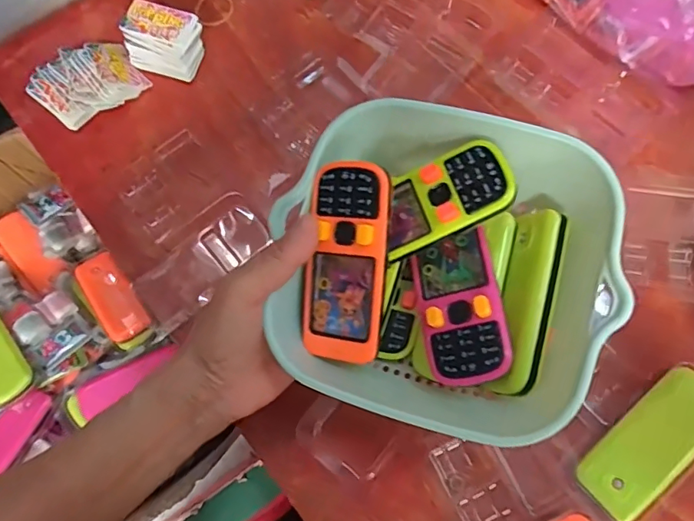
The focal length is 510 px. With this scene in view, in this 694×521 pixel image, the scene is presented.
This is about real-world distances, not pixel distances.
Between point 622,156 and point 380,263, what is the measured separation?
247 millimetres

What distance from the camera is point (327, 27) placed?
420 millimetres

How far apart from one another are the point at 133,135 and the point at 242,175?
92mm

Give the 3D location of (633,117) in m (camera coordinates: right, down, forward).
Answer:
(0.222, -0.110, 0.392)

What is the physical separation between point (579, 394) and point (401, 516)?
153mm

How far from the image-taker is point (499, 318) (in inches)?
10.34

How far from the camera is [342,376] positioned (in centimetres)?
27.6

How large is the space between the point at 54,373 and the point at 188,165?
0.932ft

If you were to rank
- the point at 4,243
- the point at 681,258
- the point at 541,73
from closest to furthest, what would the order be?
the point at 681,258, the point at 541,73, the point at 4,243

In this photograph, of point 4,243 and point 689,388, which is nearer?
point 689,388

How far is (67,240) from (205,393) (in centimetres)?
38.2

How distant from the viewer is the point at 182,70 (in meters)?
0.399

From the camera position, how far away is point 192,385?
25.4cm

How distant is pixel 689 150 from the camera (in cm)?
38.1

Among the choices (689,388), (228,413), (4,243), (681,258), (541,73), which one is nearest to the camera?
(228,413)

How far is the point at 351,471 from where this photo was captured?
32.6 centimetres

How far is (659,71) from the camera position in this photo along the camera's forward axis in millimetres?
388

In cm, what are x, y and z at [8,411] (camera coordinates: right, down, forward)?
(-34.5, 15.4, 51.5)

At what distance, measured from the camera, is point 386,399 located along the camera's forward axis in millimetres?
272

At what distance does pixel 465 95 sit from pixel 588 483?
291mm

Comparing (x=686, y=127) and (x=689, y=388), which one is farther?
(x=686, y=127)

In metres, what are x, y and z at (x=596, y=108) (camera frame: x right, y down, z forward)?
(0.196, -0.119, 0.396)

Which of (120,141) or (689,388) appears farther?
(120,141)
